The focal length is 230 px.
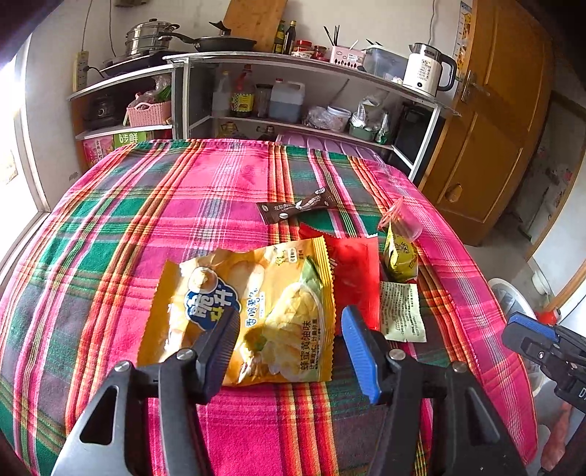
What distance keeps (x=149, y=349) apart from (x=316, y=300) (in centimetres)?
10.5

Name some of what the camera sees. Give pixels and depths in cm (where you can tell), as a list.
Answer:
- plaid tablecloth (146,204): 20.8 cm
- clear plastic cup (403,219)
- brown stick sachet (293,209): 22.5 cm
- yellow-green packet (399,256): 17.4 cm
- yellow chip bag (249,311): 13.7 cm
- red wrapper (355,270): 17.4 cm

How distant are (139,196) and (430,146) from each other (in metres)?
1.171

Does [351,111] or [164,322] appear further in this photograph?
[351,111]

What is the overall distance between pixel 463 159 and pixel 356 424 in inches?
48.84

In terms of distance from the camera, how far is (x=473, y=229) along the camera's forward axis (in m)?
1.121

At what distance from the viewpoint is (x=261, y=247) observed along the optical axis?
19.4cm

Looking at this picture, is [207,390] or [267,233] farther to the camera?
[267,233]

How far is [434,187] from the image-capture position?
0.953 meters

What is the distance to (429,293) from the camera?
18.4cm

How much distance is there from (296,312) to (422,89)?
0.935 metres

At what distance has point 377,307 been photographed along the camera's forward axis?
5.72 inches

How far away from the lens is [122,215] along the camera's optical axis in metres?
0.190

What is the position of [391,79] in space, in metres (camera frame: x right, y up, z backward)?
(0.463, 0.785, -0.722)

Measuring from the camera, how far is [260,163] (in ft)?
1.029

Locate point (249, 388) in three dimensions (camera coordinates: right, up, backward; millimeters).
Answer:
(-23, -78, -111)

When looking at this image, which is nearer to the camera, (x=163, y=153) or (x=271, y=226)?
(x=271, y=226)

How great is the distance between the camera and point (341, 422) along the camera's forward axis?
102 mm
